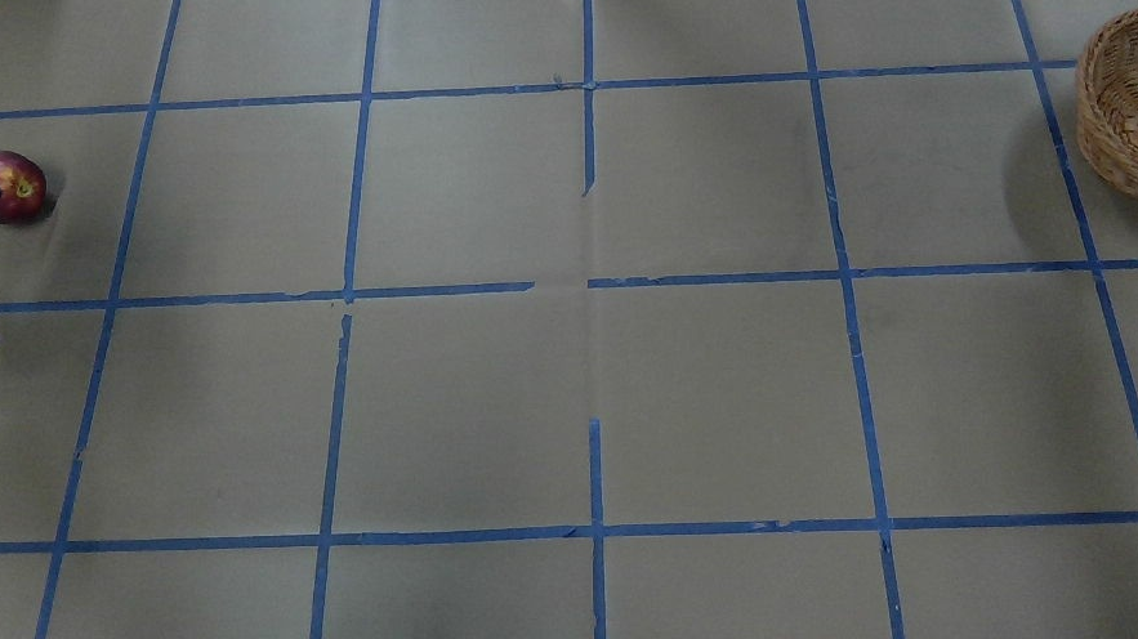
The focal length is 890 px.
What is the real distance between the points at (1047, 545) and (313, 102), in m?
0.85
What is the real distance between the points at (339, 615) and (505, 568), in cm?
14.7
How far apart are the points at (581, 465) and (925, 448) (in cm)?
30.8
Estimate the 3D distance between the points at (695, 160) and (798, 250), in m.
0.14
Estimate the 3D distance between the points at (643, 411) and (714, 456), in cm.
7.6
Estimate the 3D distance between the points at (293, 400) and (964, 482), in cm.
61.8
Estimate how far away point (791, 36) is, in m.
0.99
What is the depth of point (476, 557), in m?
0.78
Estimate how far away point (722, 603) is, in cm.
75.7
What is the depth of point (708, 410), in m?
0.83
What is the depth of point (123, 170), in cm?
97.3
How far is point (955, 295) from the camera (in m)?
0.86
